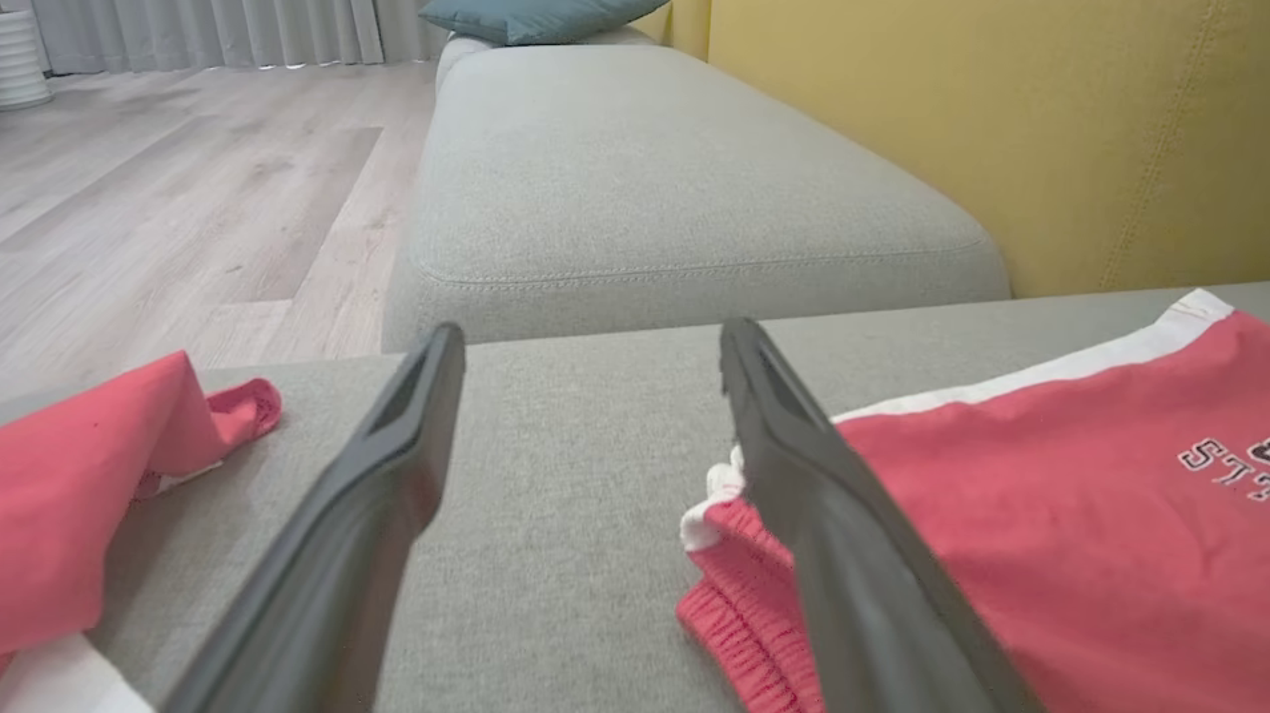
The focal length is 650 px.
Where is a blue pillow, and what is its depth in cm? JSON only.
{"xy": [550, 7], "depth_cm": 151.3}
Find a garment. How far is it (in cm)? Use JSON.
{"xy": [1177, 519], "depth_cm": 19.8}
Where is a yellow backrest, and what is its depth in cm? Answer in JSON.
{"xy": [1105, 20], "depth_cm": 51.7}
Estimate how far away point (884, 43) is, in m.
0.818
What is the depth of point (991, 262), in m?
0.592
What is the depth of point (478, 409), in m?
0.308
